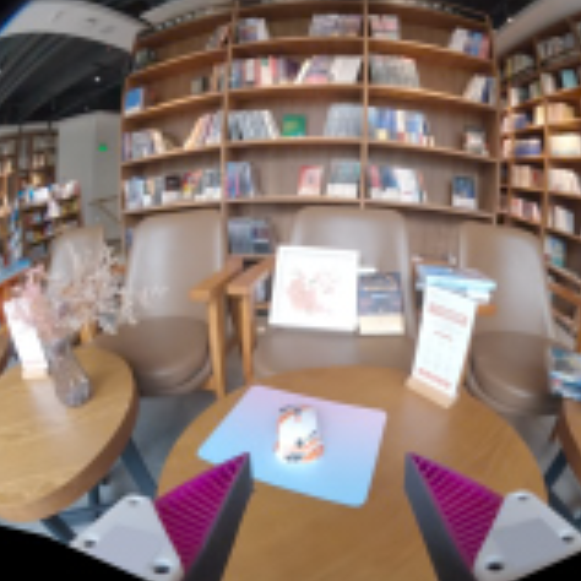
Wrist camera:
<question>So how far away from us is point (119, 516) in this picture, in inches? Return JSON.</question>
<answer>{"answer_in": 3.0}</answer>
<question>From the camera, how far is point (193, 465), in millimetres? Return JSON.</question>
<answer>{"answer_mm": 413}</answer>
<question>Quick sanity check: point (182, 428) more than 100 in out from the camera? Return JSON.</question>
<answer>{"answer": false}</answer>
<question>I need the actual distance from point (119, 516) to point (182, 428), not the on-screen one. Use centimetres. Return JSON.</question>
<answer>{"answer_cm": 128.9}</answer>
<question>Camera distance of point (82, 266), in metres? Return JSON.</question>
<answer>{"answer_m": 0.494}</answer>
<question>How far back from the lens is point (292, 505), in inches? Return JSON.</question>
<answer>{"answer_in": 13.7}</answer>
